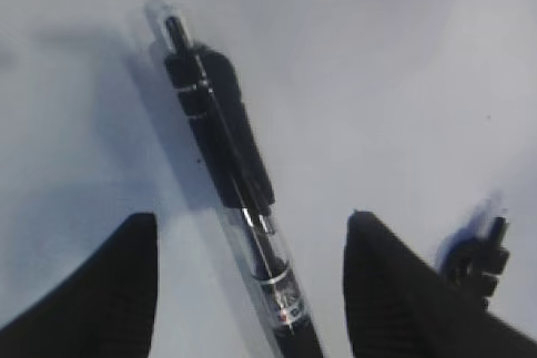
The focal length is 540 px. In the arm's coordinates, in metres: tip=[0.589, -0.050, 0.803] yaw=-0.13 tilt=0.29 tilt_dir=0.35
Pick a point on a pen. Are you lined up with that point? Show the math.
Pen: pixel (201, 73)
Going straight down, the gripper lands at: (229, 209)
Gap right in the picture ≈ -0.008 m
Gap up in the picture ≈ 0.035 m
Picture right, in the arm's axes = (cos(yaw), sin(yaw)) = (cos(-0.13), sin(-0.13)) = (0.992, -0.130)
Picture up, in the arm's axes = (-sin(yaw), cos(yaw)) = (0.130, 0.992)
Move = gap right × picture right + gap up × picture up = -0.008 × (0.992, -0.130) + 0.035 × (0.130, 0.992) = (-0.003, 0.036) m
New position = tip + move = (0.589, -0.050) + (-0.003, 0.036) = (0.586, -0.014) m
Distance to move = √((-0.003)² + 0.036²) = 0.036 m
Lined up (within 0.02 m)? 0.036 ≥ 0.02, so no
